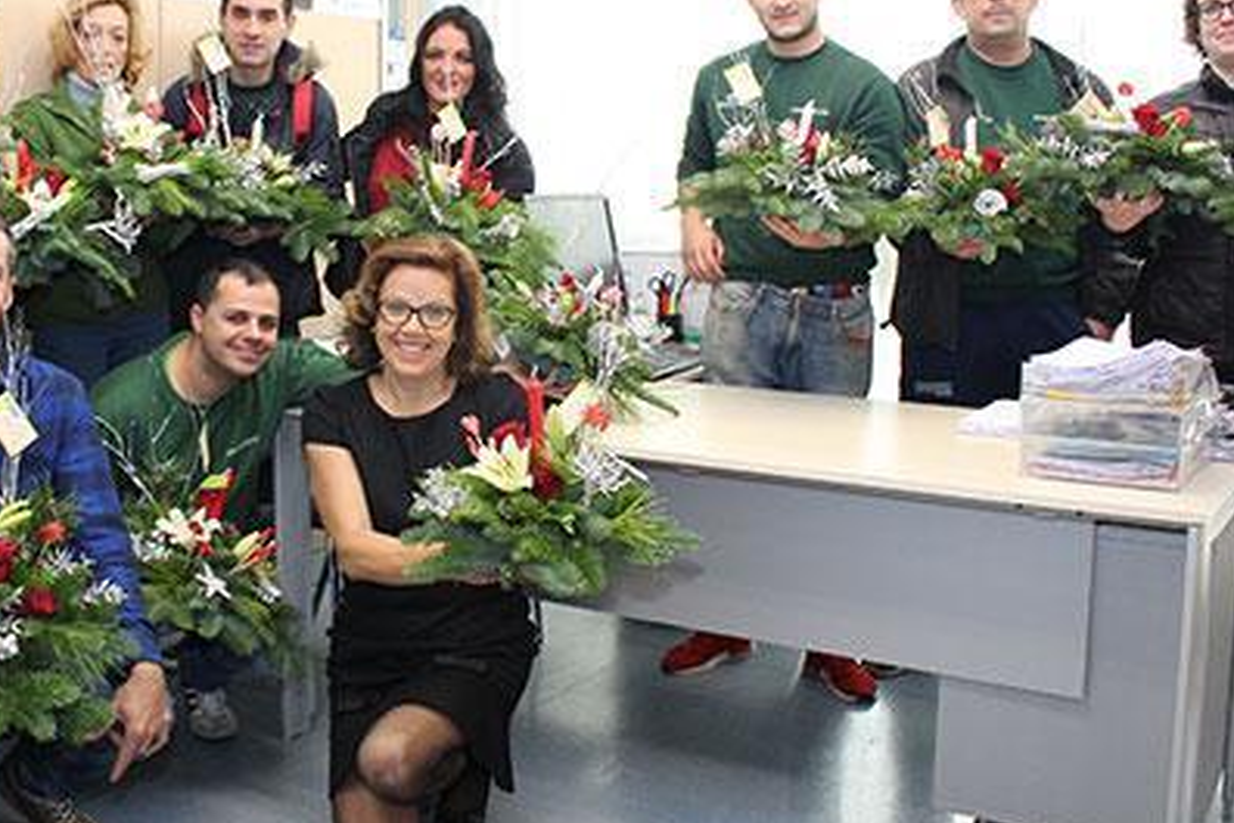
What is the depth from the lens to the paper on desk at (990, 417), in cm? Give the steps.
Opposite edges: (961, 420), (1022, 419)
True size across the view ~ 12.2 cm
Apparent size = sqrt((1022 - 961)**2 + (420 - 419)**2) = 61 px
Focal length ~ 1590 px
Distance = focal length * true size / apparent size = 1590 * 12.2 / 61 = 318.0 cm
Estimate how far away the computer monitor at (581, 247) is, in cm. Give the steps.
Opposite edges: (527, 210), (612, 210)
True size across the view ~ 24.9 cm
Apparent size = 612 - 527 = 85 px
Distance = focal length * true size / apparent size = 1590 * 24.9 / 85 = 465.8 cm
